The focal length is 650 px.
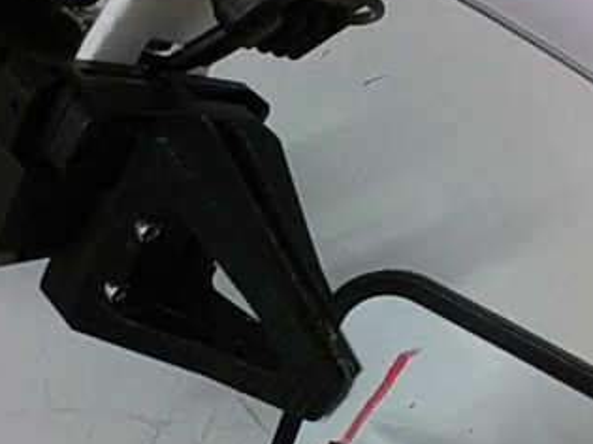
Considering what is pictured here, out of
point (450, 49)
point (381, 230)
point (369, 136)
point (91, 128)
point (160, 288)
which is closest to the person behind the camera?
point (91, 128)

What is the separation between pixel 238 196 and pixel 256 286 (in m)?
0.023

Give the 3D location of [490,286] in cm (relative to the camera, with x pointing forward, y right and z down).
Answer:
(39.9, 12.3, 4.1)

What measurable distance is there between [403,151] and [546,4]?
0.299 meters

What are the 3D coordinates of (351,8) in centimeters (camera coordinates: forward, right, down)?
(16.4, 1.4, -5.6)

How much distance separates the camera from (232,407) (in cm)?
34.1

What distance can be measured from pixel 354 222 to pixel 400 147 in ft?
0.302

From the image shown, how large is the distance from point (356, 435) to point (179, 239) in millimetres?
69

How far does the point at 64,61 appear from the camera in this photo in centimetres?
15.3

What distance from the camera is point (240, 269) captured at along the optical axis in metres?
0.155

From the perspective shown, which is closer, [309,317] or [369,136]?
[309,317]

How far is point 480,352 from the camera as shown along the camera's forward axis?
14.0 centimetres

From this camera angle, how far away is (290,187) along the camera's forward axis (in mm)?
183

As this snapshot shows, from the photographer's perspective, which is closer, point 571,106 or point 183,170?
point 183,170

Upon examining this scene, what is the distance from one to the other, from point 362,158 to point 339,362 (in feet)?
1.135

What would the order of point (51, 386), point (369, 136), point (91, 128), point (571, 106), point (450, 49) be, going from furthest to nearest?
point (450, 49), point (571, 106), point (369, 136), point (51, 386), point (91, 128)

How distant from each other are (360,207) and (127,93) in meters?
0.309

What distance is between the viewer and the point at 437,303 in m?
0.145

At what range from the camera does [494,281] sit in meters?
0.402

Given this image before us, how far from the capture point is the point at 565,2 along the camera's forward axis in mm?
618

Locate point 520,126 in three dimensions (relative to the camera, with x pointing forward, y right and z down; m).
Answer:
(0.518, 0.186, -0.082)

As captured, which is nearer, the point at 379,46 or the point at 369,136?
the point at 369,136

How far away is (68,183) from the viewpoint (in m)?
0.153
